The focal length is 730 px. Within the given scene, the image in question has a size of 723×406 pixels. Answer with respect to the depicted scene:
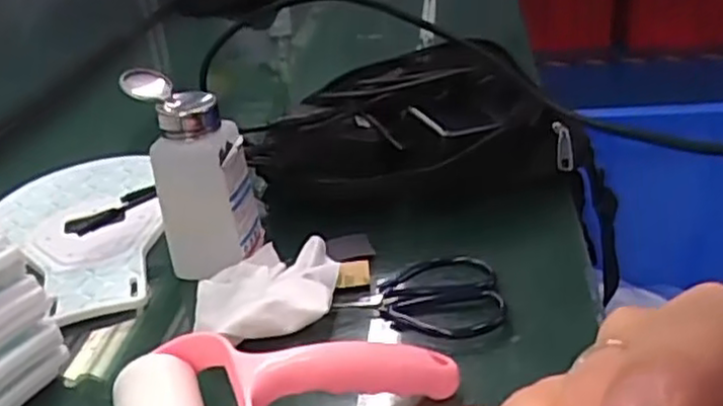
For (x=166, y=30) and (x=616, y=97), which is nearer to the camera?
(x=166, y=30)

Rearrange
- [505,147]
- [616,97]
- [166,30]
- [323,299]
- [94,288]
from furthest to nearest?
[616,97], [166,30], [505,147], [94,288], [323,299]

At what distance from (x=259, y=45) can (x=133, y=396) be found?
107.3 centimetres

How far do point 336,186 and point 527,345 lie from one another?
193mm

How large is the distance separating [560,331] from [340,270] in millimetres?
151

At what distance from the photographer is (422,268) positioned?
498 millimetres

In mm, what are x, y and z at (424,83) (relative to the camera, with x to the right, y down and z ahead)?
(51, -97, 587)

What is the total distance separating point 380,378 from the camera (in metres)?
0.372

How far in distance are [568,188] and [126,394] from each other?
1.272 ft

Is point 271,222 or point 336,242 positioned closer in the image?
point 336,242

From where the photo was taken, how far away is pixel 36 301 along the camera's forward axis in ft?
1.337

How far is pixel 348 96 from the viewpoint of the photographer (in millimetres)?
590

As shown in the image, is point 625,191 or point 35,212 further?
point 625,191

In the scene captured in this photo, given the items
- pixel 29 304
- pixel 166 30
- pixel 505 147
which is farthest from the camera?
pixel 166 30

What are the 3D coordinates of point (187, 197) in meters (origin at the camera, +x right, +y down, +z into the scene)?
(-0.117, -0.003, 0.491)

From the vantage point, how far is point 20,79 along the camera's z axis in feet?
5.575

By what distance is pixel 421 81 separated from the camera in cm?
58.6

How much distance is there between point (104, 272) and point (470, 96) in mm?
319

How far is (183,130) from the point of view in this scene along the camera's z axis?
469 mm

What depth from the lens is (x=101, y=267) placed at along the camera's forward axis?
0.538 metres

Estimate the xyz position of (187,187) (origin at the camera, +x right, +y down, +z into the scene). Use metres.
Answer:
(-0.116, -0.010, 0.486)

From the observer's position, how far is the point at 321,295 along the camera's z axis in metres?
0.463

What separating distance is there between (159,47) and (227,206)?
1051 millimetres
